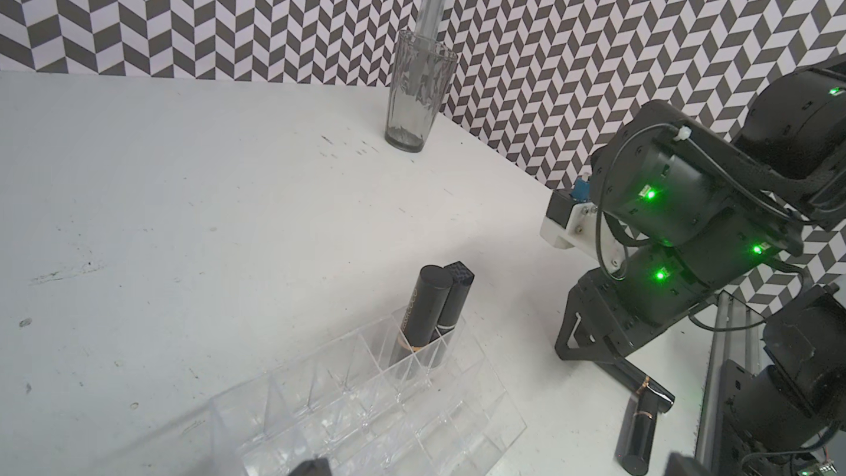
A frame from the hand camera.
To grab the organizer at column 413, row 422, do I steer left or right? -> Looks like left.
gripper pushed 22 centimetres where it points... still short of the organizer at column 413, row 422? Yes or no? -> No.
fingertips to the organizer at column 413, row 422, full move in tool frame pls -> Shift 4.5 centimetres to the left, 14.1 centimetres down and 13.0 centimetres forward.
